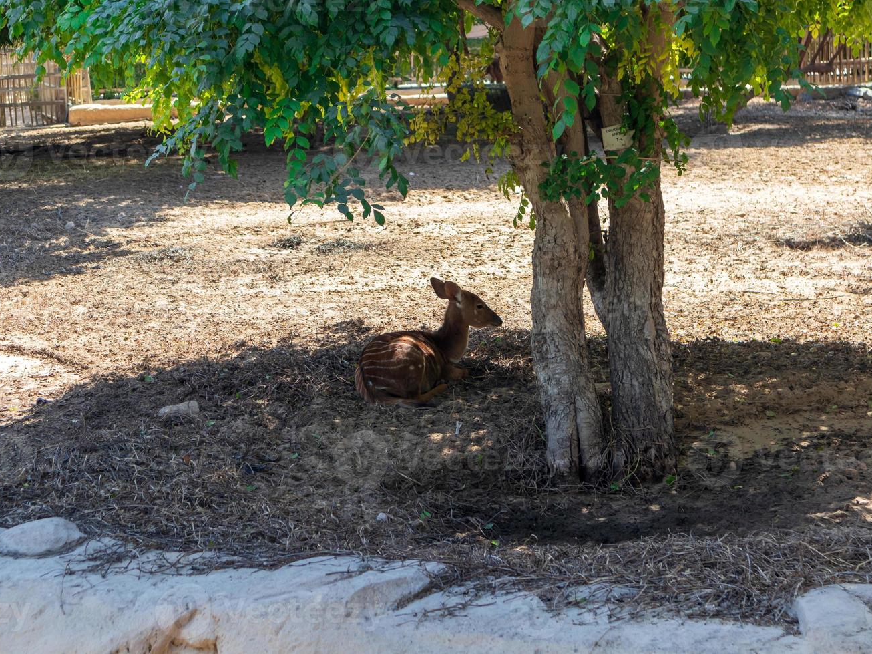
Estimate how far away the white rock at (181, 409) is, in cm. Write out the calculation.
Edges: (157, 414), (199, 407)
Physical size ≈ 24.8 cm
Size in the image = √((199 − 157)² + (414 − 407)²) = 43 px
Focal length ≈ 940 px
Distance from the camera = focal length × physical size ÷ size in the image = 940 × 24.8 ÷ 43 = 542.1 cm
